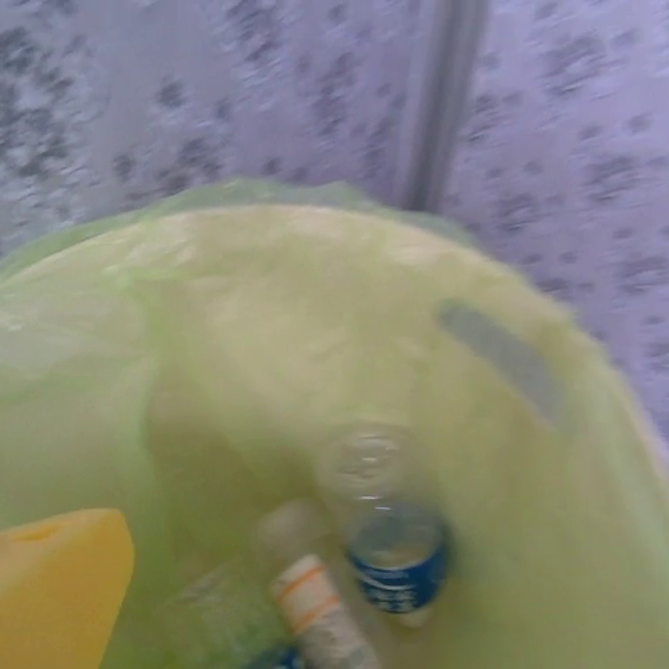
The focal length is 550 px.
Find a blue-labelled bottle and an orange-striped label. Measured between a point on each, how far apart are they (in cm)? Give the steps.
Blue-labelled bottle: pixel (395, 558), depth ≈ 34.6 cm
Orange-striped label: pixel (311, 606), depth ≈ 35.5 cm
Difference across the image ≈ 6.5 cm
Depth difference = 35.5 - 34.6 = 0.9 cm
Distance = sqrt(difference across the image^2 + depth difference^2) = sqrt(6.5^2 + 0.9^2) = 6.6 cm
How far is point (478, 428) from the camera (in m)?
0.263
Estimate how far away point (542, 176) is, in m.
0.439
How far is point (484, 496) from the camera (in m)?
0.285
